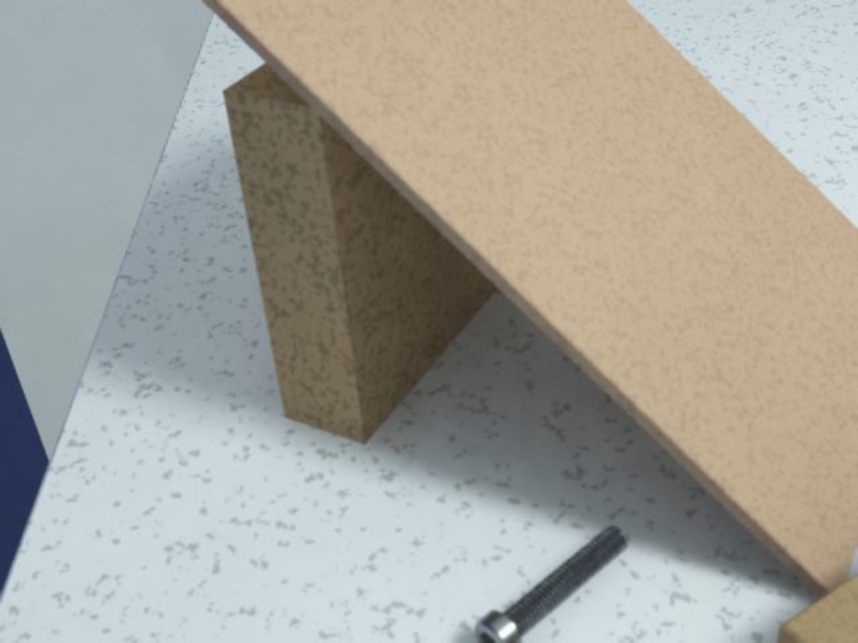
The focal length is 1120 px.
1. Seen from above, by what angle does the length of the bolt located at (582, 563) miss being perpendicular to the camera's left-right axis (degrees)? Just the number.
50
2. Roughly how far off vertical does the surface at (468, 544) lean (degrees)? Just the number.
90
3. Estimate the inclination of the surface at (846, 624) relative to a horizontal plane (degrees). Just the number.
0
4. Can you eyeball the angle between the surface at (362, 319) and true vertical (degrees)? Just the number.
0
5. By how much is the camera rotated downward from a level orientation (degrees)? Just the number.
36
